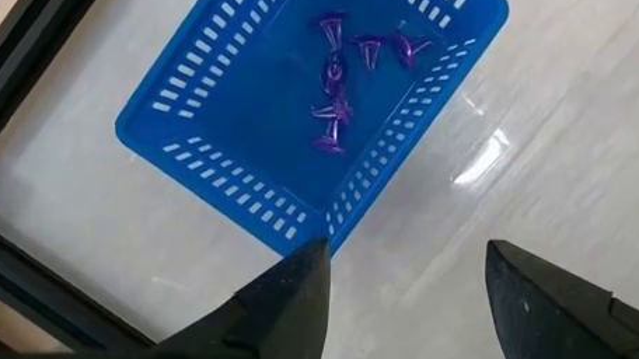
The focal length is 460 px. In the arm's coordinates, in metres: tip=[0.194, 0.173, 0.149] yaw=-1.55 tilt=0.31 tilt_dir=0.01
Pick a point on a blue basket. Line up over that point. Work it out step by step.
Blue basket: at (216, 119)
Where the gripper would land: (385, 203)
Error right in the image ≈ -0.094 m
Error up in the image ≈ 0.046 m
Image right, in the arm's axes = (cos(yaw), sin(yaw)) = (cos(-1.55), sin(-1.55)) = (0.021, -1.000)
Image up, in the arm's axes = (-sin(yaw), cos(yaw)) = (1.000, 0.021)
Move = error right × image right + error up × image up = -0.094 × (0.021, -1.000) + 0.046 × (1.000, 0.021) = (0.044, 0.095) m
New position = tip + move = (0.194, 0.173) + (0.044, 0.095) = (0.238, 0.268) m
Distance to move = √(0.044² + 0.095²) = 0.105 m
Lined up to begin with (within 0.02 m)? 0.105 ≥ 0.02, so no
